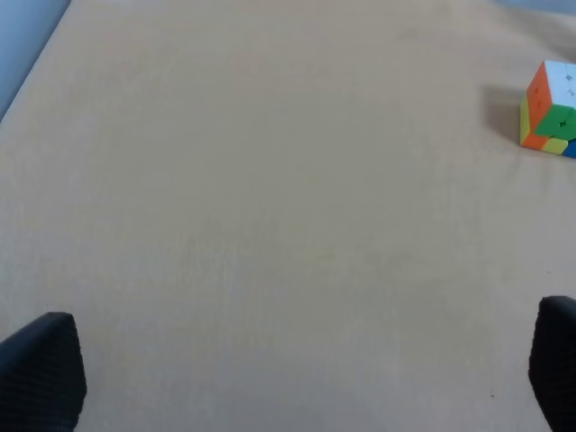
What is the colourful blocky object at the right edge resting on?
It is resting on a flat beige surface that looks like a tabletop.
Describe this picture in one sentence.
A mostly bare beige tabletop is seen from above, with a multicoloured puzzle cube partly in view at the right edge and two black gripper fingers in the lower corners.
Range to the cube at x=551, y=108?
0.45 meters.
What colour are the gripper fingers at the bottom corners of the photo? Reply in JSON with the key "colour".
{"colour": "black"}
